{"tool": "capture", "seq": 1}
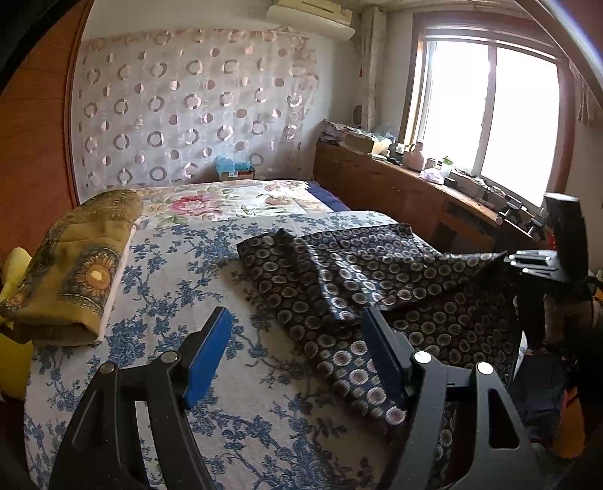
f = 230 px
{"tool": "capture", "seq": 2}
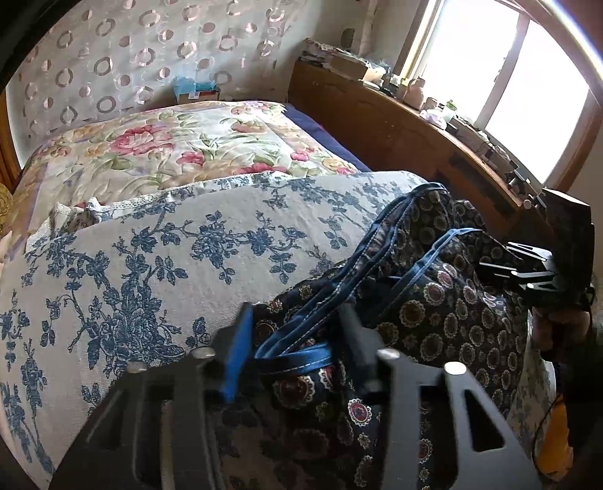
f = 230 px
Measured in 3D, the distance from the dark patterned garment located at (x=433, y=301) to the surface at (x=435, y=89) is 1.8 m.
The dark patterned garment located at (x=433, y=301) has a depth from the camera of 0.1 m.
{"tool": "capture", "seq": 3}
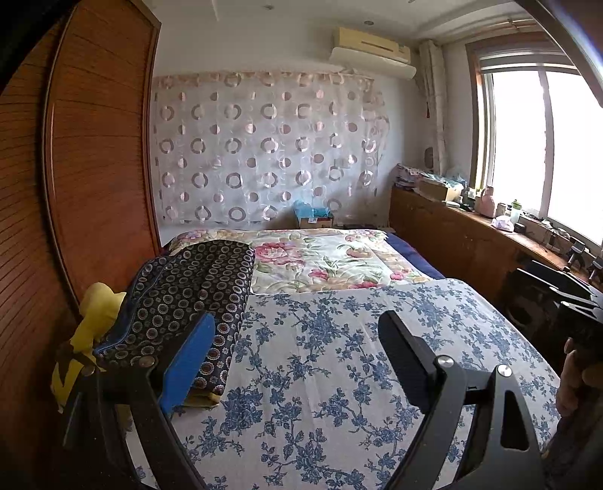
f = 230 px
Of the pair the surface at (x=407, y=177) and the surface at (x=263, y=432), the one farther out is the surface at (x=407, y=177).
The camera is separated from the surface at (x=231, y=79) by 1.5 m.
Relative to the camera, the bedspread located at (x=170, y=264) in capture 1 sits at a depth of 0.3 m.
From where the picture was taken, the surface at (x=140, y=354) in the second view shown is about 0.1 m away.
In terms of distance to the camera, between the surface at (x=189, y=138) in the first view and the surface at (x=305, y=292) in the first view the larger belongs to the surface at (x=189, y=138) in the first view.
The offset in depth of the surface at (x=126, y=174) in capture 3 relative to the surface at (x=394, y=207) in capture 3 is -1.3 m.
